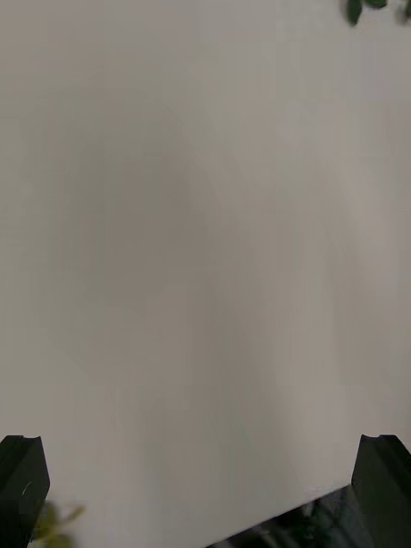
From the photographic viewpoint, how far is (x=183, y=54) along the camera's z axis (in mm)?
364

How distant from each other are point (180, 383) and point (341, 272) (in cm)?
23.0

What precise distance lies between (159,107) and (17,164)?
145 millimetres

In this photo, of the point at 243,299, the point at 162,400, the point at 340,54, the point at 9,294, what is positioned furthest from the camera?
the point at 340,54

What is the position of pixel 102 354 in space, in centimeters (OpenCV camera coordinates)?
(-8.7, 6.8, 29.4)

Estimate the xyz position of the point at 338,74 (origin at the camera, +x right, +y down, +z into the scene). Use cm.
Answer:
(17.4, -26.3, 45.5)

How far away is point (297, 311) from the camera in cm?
38.1

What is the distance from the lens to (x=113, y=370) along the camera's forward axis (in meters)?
0.297

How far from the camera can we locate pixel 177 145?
34.7 cm

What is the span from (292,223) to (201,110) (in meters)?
0.156

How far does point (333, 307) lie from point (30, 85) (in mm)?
374

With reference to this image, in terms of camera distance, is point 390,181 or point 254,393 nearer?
point 254,393

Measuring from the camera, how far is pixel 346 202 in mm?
431

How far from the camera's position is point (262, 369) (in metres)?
0.354

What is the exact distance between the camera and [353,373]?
402 mm

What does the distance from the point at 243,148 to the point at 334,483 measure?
0.372 meters

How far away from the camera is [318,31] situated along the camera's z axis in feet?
1.479

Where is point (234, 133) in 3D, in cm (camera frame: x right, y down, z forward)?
(3.1, -15.2, 37.6)

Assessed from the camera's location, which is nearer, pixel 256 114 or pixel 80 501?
pixel 80 501

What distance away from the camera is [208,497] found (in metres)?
0.316

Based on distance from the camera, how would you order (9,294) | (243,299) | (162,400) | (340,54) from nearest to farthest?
(9,294) → (162,400) → (243,299) → (340,54)

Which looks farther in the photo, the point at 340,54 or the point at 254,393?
the point at 340,54

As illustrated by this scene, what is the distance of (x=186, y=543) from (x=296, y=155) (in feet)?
1.333
